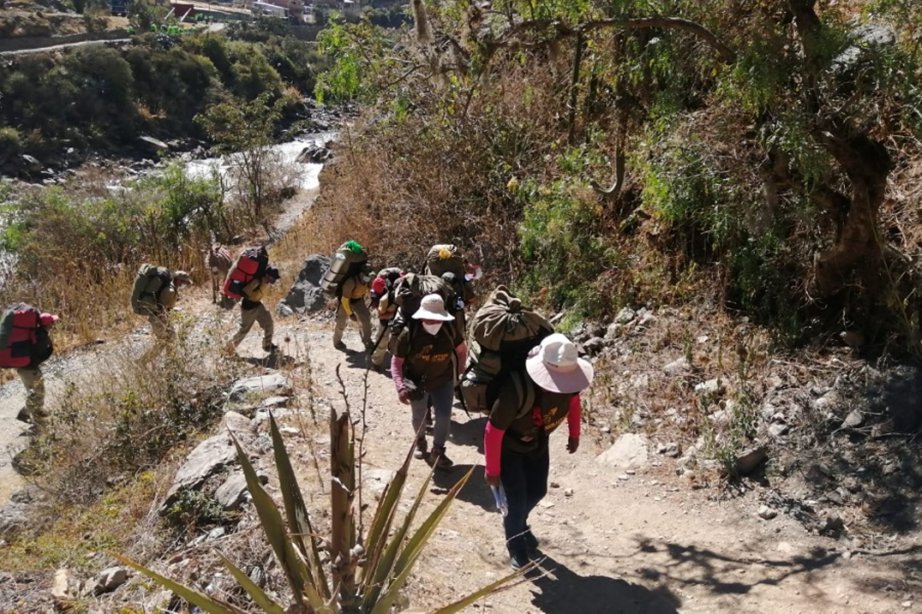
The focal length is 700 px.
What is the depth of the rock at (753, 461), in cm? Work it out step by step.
Edges: (735, 469), (766, 451)
Real size ≈ 25.8 cm
Apparent size = √((766 − 735)² + (469 − 451)²) = 36 px
Depth = focal length × real size / apparent size = 700 × 25.8 / 36 = 501.7 cm
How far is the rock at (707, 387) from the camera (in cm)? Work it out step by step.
Edges: (694, 389), (723, 385)
Real size ≈ 24.1 cm
Apparent size = √((723 − 694)² + (389 − 385)²) = 29 px
Depth = focal length × real size / apparent size = 700 × 24.1 / 29 = 581.7 cm
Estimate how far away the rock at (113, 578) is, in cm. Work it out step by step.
Edges: (94, 586), (129, 576)
Real size ≈ 20.6 cm
Apparent size = √((129 − 94)² + (586 − 576)²) = 36 px
Depth = focal length × real size / apparent size = 700 × 20.6 / 36 = 400.6 cm
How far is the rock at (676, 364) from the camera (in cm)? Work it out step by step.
Edges: (664, 372), (688, 360)
Real size ≈ 24.1 cm
Apparent size = √((688 − 664)² + (372 − 360)²) = 27 px
Depth = focal length × real size / apparent size = 700 × 24.1 / 27 = 624.8 cm
